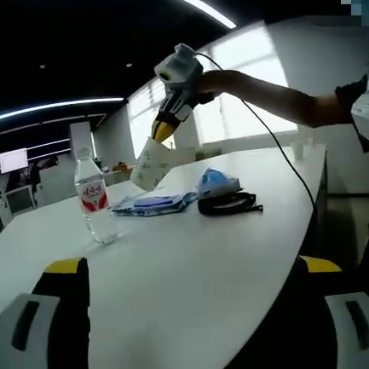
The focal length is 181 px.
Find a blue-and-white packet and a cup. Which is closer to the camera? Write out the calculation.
Blue-and-white packet: at (151, 204), depth ≈ 44.2 cm
Cup: at (149, 162), depth ≈ 30.9 cm
Depths: 30.9 < 44.2
Closer: cup
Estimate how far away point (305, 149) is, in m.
1.121
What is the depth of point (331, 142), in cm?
179.2
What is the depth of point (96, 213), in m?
0.271
